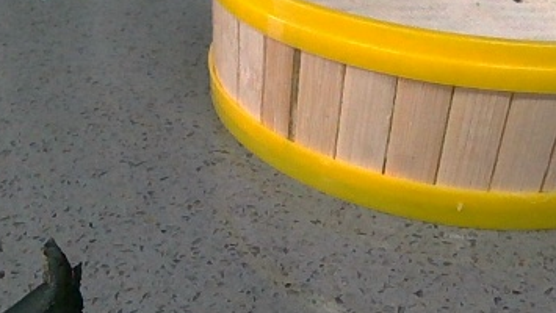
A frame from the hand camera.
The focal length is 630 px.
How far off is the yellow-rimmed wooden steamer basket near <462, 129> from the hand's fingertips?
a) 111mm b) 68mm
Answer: a
